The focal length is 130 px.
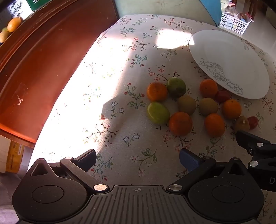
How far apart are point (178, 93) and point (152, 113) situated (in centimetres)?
5.1

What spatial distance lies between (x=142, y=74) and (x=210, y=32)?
8.55 inches

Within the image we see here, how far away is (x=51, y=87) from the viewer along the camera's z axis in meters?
0.218

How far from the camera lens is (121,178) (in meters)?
0.160

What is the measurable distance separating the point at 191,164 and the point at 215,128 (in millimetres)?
71

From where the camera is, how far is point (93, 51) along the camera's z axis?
0.269m

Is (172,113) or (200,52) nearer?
(172,113)

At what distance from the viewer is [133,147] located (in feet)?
0.575

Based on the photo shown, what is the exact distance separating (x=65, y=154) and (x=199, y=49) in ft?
1.054

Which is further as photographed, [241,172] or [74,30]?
[74,30]

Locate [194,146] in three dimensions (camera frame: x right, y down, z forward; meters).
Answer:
(0.077, 0.038, 0.162)

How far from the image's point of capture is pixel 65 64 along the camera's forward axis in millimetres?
230

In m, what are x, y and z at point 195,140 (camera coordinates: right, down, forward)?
(0.079, 0.030, 0.166)

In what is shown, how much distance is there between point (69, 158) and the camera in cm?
9.6

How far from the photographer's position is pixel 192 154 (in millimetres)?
113

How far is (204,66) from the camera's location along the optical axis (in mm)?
194

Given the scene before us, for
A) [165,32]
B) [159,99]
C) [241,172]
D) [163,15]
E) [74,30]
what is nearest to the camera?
[241,172]
